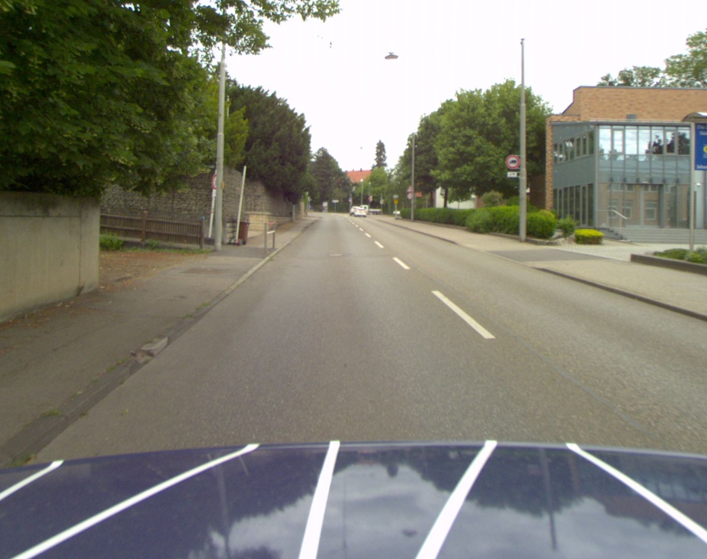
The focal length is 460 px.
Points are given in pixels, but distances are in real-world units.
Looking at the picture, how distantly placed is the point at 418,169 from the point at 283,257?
3505 centimetres

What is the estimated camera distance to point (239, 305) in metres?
8.15

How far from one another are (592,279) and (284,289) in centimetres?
678

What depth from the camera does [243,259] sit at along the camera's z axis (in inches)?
547

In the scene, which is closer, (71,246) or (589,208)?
(71,246)

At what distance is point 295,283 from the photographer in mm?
10222

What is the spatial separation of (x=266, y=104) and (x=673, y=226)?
24113mm

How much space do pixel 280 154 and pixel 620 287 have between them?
21.8 m

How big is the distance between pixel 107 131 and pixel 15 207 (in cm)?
228

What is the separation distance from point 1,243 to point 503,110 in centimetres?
3479

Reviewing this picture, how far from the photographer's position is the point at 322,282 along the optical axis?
10274 mm

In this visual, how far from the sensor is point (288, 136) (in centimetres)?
2673

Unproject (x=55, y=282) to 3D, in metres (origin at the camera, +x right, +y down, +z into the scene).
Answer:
(-4.24, 0.04, 6.46)

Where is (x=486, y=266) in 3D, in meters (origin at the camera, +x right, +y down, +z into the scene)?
(3.59, -0.42, 12.81)

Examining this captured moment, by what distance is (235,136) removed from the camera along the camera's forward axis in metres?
17.2

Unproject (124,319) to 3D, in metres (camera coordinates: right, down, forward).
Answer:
(-3.26, 0.55, 6.57)

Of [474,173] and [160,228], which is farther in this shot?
[474,173]

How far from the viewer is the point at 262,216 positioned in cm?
2677

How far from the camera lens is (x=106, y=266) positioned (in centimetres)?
1188

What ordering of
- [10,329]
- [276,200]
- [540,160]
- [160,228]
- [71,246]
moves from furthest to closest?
[540,160], [276,200], [160,228], [71,246], [10,329]

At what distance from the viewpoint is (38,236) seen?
234 inches

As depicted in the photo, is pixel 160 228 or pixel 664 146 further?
pixel 664 146

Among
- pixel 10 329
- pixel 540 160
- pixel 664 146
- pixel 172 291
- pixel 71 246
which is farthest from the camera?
pixel 540 160
